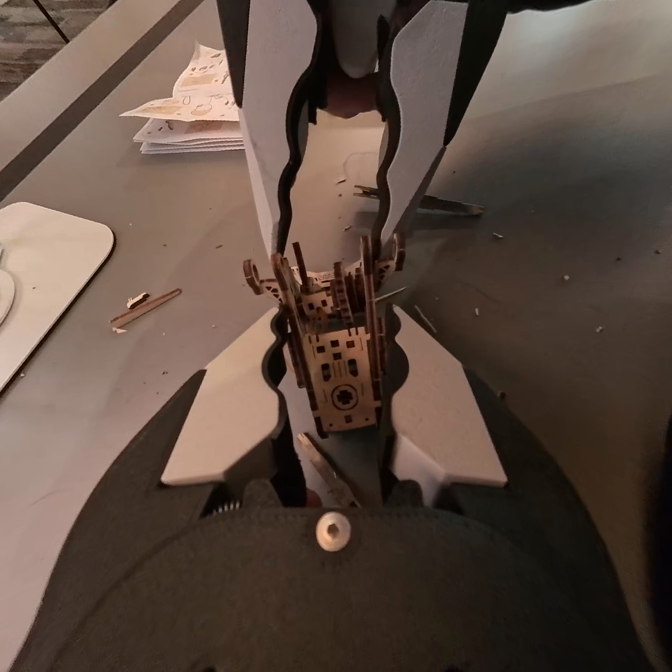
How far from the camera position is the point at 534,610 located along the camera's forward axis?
0.041 meters

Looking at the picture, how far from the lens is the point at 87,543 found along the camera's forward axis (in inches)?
2.01

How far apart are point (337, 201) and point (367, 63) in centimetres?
9.5

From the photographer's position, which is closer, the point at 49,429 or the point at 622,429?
the point at 622,429

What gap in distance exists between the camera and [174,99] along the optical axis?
290mm

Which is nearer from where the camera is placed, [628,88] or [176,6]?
[628,88]

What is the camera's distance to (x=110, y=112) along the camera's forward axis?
1.093 feet

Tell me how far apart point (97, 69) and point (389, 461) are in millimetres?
605

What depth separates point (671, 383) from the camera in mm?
141

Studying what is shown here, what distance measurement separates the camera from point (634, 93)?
216 millimetres

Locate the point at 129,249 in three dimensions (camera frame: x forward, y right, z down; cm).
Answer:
(24.0, -17.5, -7.4)

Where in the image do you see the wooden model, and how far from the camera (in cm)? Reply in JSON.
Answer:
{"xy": [338, 349], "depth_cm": 13.6}

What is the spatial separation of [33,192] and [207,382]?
38.3cm

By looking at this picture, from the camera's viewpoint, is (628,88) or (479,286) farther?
(628,88)

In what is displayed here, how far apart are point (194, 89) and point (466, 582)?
445 millimetres

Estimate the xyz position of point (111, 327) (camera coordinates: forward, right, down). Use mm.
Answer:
(211, -168, -6)

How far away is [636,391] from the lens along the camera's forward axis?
0.142 metres

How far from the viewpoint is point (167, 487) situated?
0.060 meters
